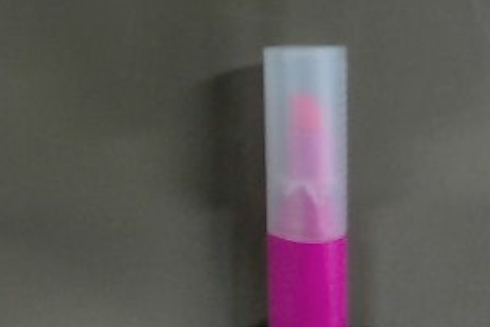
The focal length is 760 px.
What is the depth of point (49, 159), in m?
0.161
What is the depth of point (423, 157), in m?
0.161
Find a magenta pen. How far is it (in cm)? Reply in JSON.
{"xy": [306, 208], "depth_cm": 14.2}
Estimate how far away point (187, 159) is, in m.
0.161
